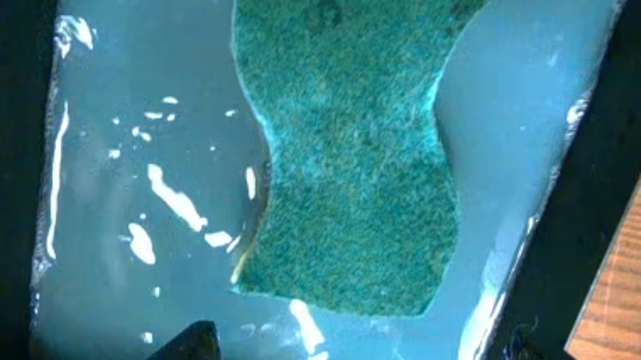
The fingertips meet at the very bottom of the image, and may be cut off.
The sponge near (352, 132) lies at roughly 172 mm from the camera.
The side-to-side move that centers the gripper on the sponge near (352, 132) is 3 mm left.
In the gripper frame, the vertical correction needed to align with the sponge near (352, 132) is 4 mm up.
